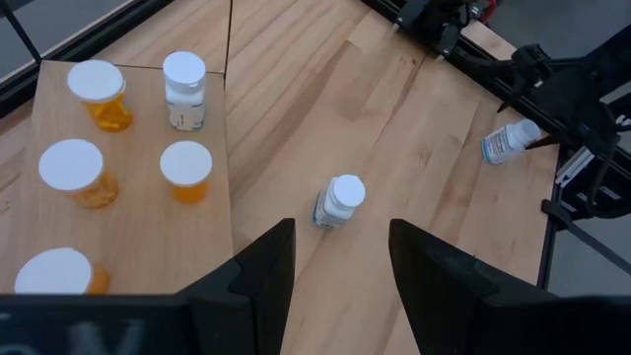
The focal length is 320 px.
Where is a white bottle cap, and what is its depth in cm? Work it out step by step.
Position in the image: (184, 159)
Edges: (160, 163), (211, 163)
Apparent size = 211 - 160 = 51 px
Physical size ≈ 4.4 cm
Depth = focal length × physical size / apparent size = 320 × 4.4 / 51 = 27.6 cm
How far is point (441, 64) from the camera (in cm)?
63.2
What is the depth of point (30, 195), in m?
0.302
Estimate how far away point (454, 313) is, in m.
0.068
